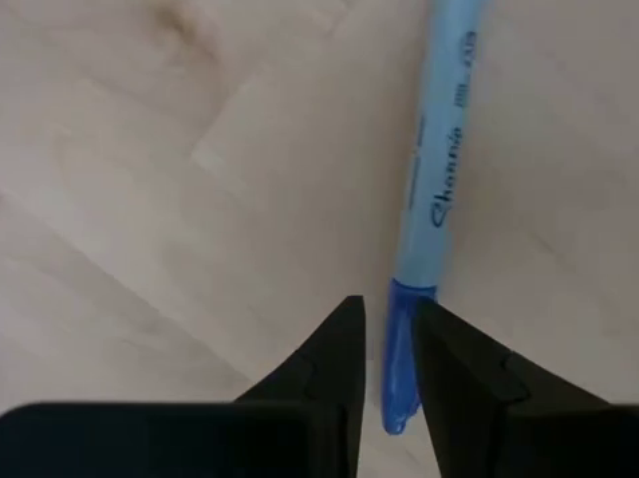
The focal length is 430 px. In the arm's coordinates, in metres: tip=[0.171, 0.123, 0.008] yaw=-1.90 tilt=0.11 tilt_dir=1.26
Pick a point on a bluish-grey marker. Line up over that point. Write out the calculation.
Bluish-grey marker: at (429, 216)
Spot straight below the gripper: (386, 292)
Error right in the picture: about 0.010 m
Error up in the picture: about 0.023 m
Picture right, in the arm's axes = (cos(yaw), sin(yaw)) = (cos(-1.90), sin(-1.90)) = (-0.323, -0.946)
Picture up, in the arm's axes = (-sin(yaw), cos(yaw)) = (0.946, -0.323)
Move = error right * picture right + error up * picture up = 0.010 * (-0.323, -0.946) + 0.023 * (0.946, -0.323) = (0.019, -0.017) m
New position = tip + move = (0.171, 0.123) + (0.019, -0.017) = (0.190, 0.106) m
Length of the move = sqrt(0.019^2 + (-0.017)^2) = 0.025 m
Lined up already (within 0.02 m)? 0.025 >= 0.02, so no
